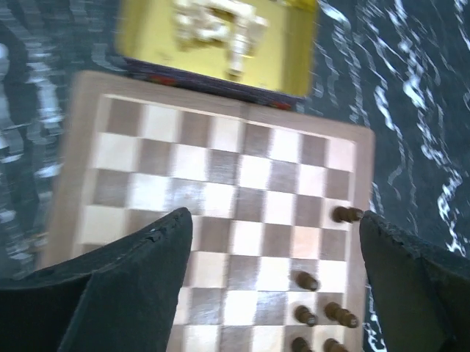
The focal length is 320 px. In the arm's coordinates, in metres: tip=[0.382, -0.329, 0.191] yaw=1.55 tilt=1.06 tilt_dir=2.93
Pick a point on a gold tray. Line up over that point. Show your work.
Gold tray: at (277, 66)
Going straight down, the gripper lands at: (223, 221)
Gap right in the picture ≈ 0.056 m
Gap up in the picture ≈ 0.167 m
Picture right, in the arm's axes = (cos(yaw), sin(yaw)) = (cos(1.55), sin(1.55)) = (0.021, 1.000)
Picture up, in the arm's axes = (-sin(yaw), cos(yaw)) = (-1.000, 0.021)
Move = gap right × picture right + gap up × picture up = 0.056 × (0.021, 1.000) + 0.167 × (-1.000, 0.021) = (-0.166, 0.060) m
Target = tip + move = (0.382, -0.329) + (-0.166, 0.060) = (0.216, -0.269) m
Distance to move = √((-0.166)² + 0.060²) = 0.177 m
Lined up to begin with (within 0.02 m)? 0.177 ≥ 0.02, so no
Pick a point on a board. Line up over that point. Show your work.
Board: at (170, 148)
Going straight down, the gripper lands at: (223, 221)
Gap right in the picture ≈ -0.048 m
Gap up in the picture ≈ 0.063 m
Picture right, in the arm's axes = (cos(yaw), sin(yaw)) = (cos(1.55), sin(1.55)) = (0.021, 1.000)
Picture up, in the arm's axes = (-sin(yaw), cos(yaw)) = (-1.000, 0.021)
Move = gap right × picture right + gap up × picture up = -0.048 × (0.021, 1.000) + 0.063 × (-1.000, 0.021) = (-0.064, -0.047) m
Target = tip + move = (0.382, -0.329) + (-0.064, -0.047) = (0.318, -0.376) m
Distance to move = √((-0.064)² + (-0.047)²) = 0.079 m
Lined up to begin with (within 0.02 m)? 0.079 ≥ 0.02, so no
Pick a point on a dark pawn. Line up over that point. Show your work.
Dark pawn: at (304, 315)
Going straight down, the gripper lands at: (223, 221)
Gap right in the picture ≈ 0.074 m
Gap up in the picture ≈ -0.083 m
Picture right, in the arm's axes = (cos(yaw), sin(yaw)) = (cos(1.55), sin(1.55)) = (0.021, 1.000)
Picture up, in the arm's axes = (-sin(yaw), cos(yaw)) = (-1.000, 0.021)
Move = gap right × picture right + gap up × picture up = 0.074 × (0.021, 1.000) + (-0.083) × (-1.000, 0.021) = (0.085, 0.072) m
Target = tip + move = (0.382, -0.329) + (0.085, 0.072) = (0.467, -0.257) m
Distance to move = √(0.085² + 0.072²) = 0.111 m
Lined up to begin with (within 0.02 m)? 0.111 ≥ 0.02, so no
